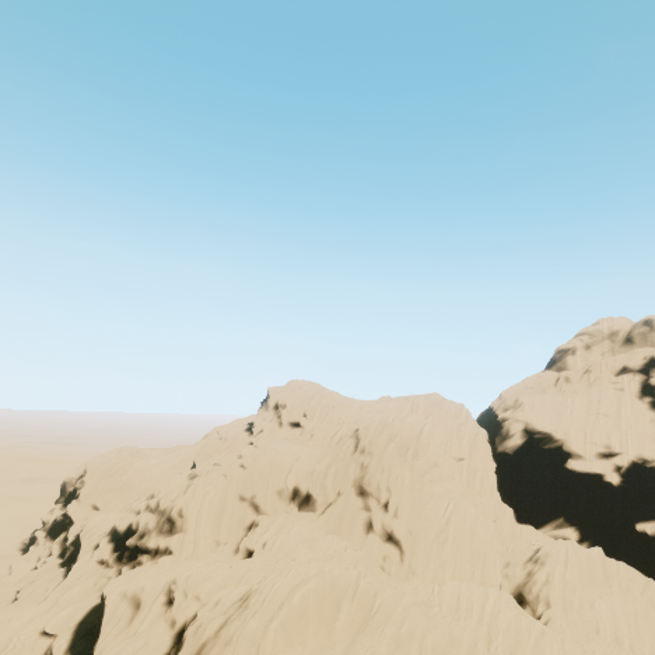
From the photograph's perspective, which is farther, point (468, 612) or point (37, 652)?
point (37, 652)

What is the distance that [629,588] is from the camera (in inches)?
1537

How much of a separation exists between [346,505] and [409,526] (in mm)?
6539

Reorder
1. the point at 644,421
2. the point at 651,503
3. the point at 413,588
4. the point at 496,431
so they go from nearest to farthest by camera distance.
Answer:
the point at 413,588 < the point at 651,503 < the point at 644,421 < the point at 496,431

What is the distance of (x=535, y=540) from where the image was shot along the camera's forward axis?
47.5 meters

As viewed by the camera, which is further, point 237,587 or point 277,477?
point 277,477

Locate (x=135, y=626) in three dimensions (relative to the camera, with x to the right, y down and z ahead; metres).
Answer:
(-13.13, 20.72, 30.99)

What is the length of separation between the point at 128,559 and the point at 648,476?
53348 mm

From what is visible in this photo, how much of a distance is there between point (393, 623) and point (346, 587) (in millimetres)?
3452

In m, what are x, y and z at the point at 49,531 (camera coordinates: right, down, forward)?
(-39.22, 29.29, 64.62)

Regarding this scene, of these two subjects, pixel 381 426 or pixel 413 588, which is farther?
pixel 381 426

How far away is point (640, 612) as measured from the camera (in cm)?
3680

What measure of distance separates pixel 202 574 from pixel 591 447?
4259cm

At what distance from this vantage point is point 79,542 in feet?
169

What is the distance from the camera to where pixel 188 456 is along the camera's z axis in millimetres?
67371

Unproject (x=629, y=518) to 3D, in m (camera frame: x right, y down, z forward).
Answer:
(31.25, 20.03, 44.91)

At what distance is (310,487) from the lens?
42923 mm

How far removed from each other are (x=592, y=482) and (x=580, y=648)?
2193 centimetres

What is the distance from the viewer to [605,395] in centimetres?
5318

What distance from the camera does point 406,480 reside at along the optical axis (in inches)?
1712

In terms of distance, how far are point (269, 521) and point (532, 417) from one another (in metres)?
33.8

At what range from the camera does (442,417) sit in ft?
184

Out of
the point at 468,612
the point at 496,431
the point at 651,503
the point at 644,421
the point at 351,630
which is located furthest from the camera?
the point at 496,431
